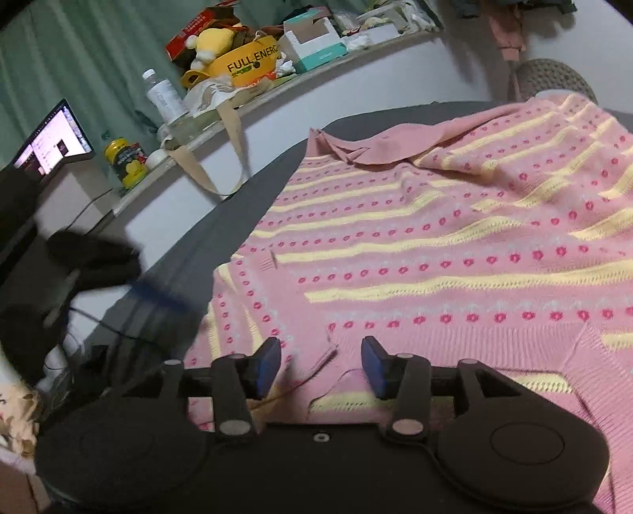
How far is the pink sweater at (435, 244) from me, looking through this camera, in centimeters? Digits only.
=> 20.9
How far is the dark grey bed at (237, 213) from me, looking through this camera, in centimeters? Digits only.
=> 47.4
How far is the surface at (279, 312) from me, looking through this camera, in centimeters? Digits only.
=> 23.0
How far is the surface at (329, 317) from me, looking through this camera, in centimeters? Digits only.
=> 20.9
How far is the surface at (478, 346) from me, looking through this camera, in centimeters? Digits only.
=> 13.8
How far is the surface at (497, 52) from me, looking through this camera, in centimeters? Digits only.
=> 87.0
